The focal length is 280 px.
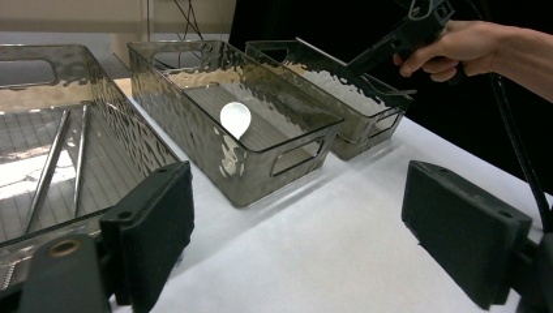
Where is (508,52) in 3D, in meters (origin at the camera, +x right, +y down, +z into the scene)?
(0.269, -0.121, 0.327)

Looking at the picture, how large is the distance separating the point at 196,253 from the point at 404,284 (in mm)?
197

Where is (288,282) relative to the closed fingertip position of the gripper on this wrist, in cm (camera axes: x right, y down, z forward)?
(0.1, 10.1, 12.9)

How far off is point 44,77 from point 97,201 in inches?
7.86

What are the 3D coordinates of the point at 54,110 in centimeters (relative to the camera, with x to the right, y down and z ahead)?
(-27.0, -5.7, 34.0)

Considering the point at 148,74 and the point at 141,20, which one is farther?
the point at 141,20

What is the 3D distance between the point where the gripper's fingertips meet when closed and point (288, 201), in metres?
0.210

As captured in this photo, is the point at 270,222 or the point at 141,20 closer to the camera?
the point at 270,222

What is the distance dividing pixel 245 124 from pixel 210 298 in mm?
232

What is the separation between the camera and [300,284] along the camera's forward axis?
0.243 m

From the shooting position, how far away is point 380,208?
34.8 cm

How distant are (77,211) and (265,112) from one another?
0.904 ft

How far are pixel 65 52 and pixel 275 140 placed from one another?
271 millimetres

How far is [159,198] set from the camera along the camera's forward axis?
7.5cm

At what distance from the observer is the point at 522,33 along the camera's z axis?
31.6cm

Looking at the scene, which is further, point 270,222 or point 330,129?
point 330,129

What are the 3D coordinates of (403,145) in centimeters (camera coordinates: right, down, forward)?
(22.2, -2.0, 49.4)

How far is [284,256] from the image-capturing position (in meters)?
0.262

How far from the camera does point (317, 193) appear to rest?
1.117ft

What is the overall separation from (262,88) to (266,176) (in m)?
0.187

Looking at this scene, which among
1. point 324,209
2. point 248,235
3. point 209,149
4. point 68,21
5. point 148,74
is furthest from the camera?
point 68,21

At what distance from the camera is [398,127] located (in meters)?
0.547

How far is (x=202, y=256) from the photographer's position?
0.242 m

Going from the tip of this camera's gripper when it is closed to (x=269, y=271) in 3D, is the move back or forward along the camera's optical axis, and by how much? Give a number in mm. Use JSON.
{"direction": "forward", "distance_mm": 132}

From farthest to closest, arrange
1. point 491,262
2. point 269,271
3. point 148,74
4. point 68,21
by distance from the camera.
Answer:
point 68,21 > point 148,74 > point 269,271 > point 491,262

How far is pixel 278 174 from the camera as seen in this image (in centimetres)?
30.2

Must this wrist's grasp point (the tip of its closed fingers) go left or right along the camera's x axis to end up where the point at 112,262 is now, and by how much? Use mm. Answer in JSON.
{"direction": "left", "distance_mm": 47}
